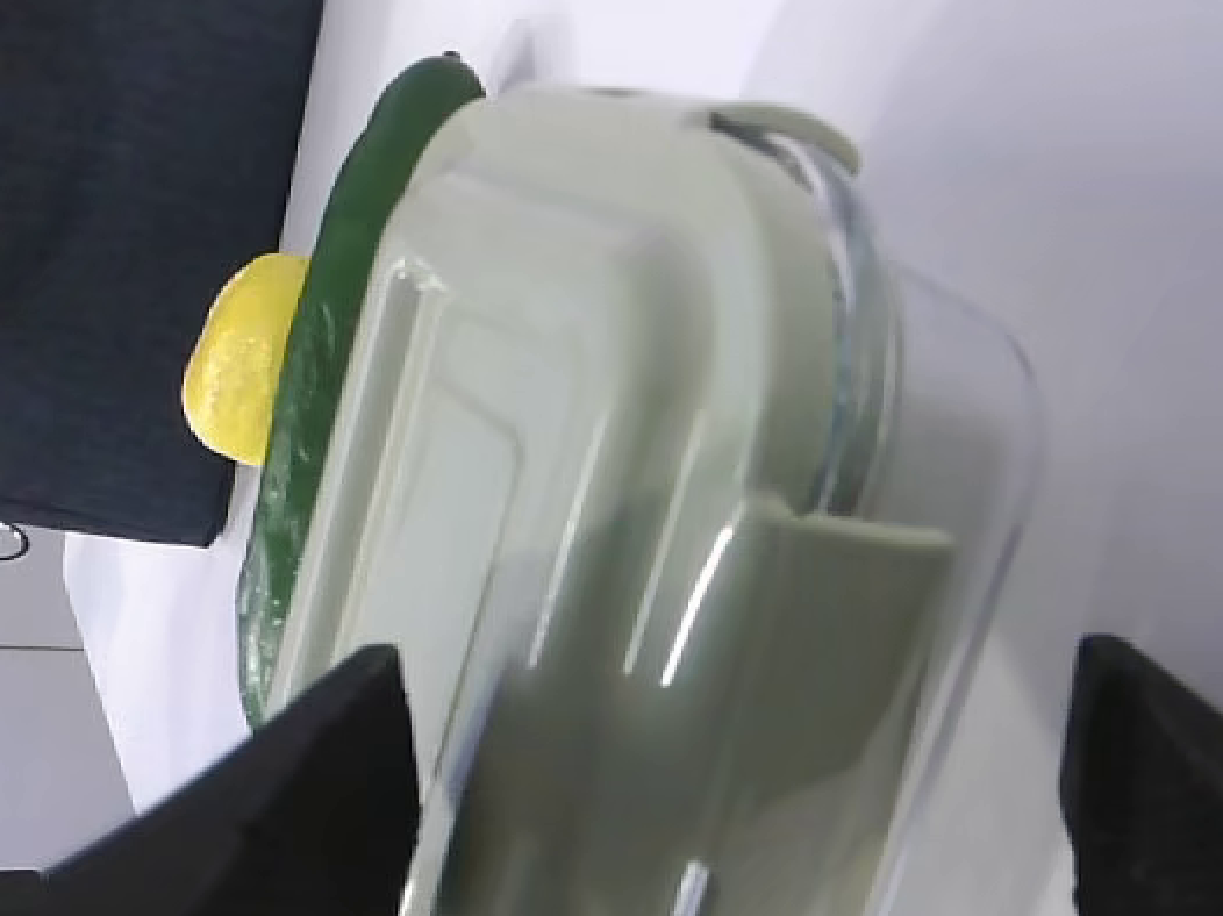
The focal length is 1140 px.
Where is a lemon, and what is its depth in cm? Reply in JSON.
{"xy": [231, 387], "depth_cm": 32.0}
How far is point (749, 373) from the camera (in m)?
0.094
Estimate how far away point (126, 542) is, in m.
0.614
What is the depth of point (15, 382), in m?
0.386
